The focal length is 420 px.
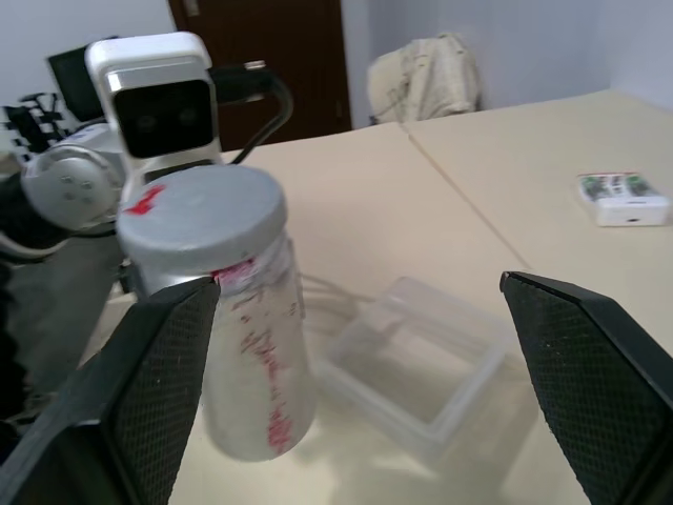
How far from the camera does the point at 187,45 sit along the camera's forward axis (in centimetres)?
16.8

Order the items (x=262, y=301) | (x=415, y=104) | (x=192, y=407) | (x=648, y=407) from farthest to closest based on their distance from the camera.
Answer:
(x=415, y=104) → (x=262, y=301) → (x=192, y=407) → (x=648, y=407)

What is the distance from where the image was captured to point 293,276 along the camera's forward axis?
15.3 cm

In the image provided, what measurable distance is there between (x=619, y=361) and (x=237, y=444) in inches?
5.87

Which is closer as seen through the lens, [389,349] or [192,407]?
[192,407]

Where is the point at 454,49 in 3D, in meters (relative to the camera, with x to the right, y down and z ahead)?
(0.356, -0.580, 1.195)

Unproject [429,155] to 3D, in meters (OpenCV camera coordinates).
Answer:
(0.145, -0.141, 0.613)

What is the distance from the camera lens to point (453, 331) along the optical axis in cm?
31.9

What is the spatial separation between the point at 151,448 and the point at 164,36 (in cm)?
16.4

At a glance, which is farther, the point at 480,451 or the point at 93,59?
the point at 480,451

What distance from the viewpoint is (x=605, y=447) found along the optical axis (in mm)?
66

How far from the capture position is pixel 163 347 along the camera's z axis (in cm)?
6.8

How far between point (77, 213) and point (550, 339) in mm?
292

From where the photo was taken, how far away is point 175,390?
7.2cm

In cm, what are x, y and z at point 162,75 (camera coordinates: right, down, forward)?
(-6.8, -7.1, 16.6)

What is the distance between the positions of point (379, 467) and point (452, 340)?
4.38 inches

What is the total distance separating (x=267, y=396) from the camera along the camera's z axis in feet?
0.521

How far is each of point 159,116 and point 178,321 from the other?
13.4 centimetres

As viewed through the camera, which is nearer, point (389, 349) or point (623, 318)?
point (623, 318)

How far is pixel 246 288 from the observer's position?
132mm

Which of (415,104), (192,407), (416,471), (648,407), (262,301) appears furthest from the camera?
(415,104)

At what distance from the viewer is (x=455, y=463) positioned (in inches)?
9.52

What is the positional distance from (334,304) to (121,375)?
12.26 inches
